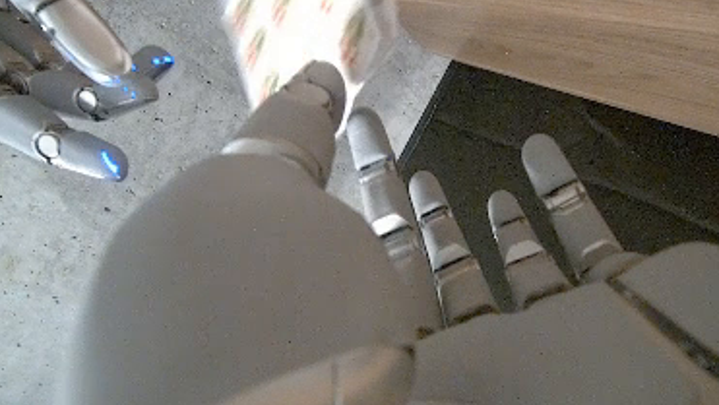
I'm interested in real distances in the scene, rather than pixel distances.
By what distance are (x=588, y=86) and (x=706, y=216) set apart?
8.09 inches

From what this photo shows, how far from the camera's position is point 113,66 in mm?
186

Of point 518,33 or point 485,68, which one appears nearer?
point 518,33

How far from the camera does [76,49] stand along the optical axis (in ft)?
0.60

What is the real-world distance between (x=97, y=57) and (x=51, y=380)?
3.162 ft

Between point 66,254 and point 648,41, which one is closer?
point 648,41

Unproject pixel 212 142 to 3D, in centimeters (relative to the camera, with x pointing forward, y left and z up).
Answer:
(87.2, 27.4, 10.5)

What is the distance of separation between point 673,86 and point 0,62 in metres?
0.51

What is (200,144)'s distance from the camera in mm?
867

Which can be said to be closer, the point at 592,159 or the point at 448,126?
the point at 592,159

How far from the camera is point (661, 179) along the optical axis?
18.55 inches

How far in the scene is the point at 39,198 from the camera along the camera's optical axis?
0.81m

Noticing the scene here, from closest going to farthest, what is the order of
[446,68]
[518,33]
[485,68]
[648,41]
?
[648,41] → [518,33] → [485,68] → [446,68]

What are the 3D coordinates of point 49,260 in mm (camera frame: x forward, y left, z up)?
(848, 541, -96)

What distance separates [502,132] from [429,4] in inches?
8.91

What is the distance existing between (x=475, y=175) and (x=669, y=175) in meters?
0.32

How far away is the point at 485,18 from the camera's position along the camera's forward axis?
1.887 feet

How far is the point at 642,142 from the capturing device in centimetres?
50.9

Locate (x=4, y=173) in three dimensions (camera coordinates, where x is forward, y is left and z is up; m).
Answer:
(0.783, 0.563, 0.042)

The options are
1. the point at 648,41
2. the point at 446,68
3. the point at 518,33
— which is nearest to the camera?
the point at 648,41

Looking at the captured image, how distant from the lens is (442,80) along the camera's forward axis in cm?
93.9

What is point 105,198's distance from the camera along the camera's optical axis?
84.3 centimetres

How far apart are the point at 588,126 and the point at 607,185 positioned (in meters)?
0.10
